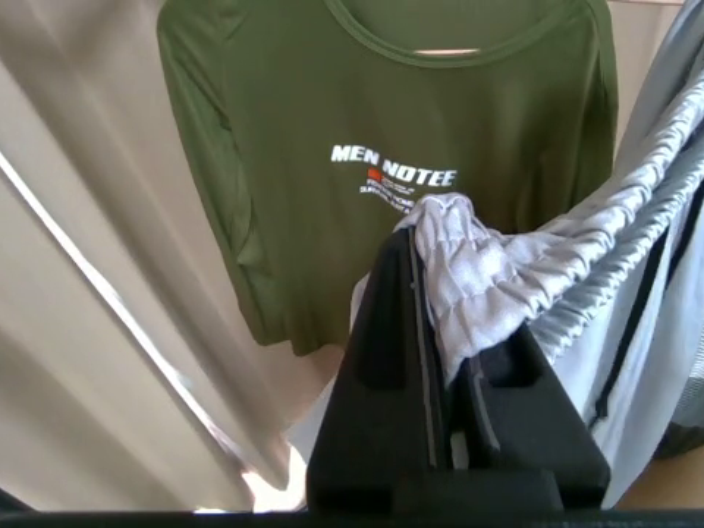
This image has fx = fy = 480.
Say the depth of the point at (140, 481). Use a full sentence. Along the camera's viewing axis, the point at (140, 481) is 88.5 centimetres out.
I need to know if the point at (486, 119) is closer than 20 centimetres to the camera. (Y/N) N
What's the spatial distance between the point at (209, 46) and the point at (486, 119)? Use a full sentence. The estimated distance from the point at (486, 119) to the point at (209, 46) is 27.3 centimetres.
